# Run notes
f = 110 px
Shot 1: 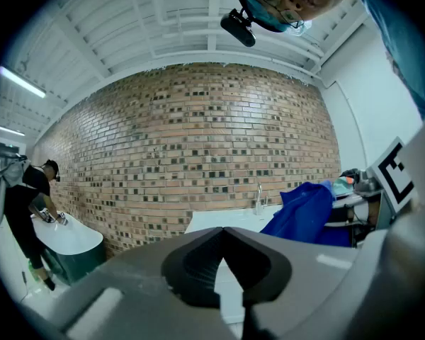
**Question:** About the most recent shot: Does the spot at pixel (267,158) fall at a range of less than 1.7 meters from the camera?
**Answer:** Yep.

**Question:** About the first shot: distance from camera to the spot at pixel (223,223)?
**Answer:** 0.622 meters.

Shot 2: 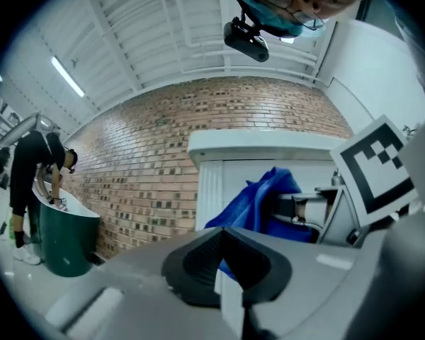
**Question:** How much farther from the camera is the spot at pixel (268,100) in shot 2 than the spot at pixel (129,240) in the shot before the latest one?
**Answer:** 0.183 meters.

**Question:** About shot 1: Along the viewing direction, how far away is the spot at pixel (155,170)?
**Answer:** 0.825 meters.

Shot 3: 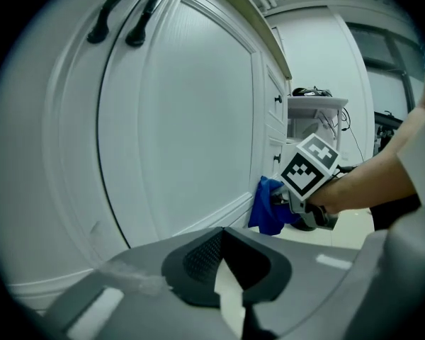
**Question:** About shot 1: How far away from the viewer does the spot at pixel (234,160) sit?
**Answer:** 0.831 meters.

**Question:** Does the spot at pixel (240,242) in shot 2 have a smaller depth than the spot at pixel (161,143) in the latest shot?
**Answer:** Yep.

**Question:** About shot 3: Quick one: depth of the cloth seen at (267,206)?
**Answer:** 0.227 meters.

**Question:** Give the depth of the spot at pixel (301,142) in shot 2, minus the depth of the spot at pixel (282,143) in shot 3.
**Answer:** -0.234 meters.

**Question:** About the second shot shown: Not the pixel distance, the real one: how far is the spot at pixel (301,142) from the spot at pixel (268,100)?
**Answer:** 1.115 meters.

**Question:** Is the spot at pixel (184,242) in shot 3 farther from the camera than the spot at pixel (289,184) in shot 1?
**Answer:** Nope.

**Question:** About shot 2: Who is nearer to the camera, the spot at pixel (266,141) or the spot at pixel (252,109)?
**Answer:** The spot at pixel (266,141).

